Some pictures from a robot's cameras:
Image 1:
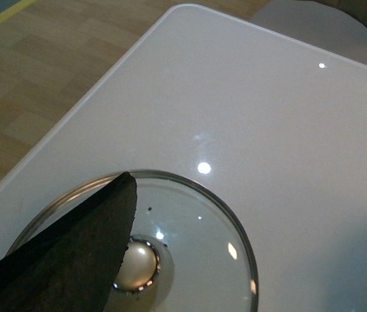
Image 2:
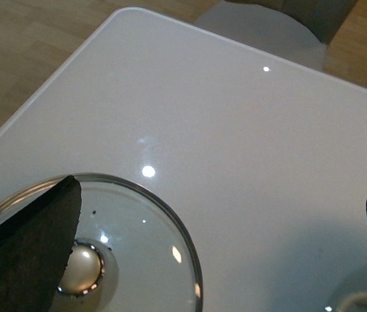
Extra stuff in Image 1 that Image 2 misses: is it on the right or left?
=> Left
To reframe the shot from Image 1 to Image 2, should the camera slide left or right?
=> Right
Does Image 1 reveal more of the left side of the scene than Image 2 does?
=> Yes
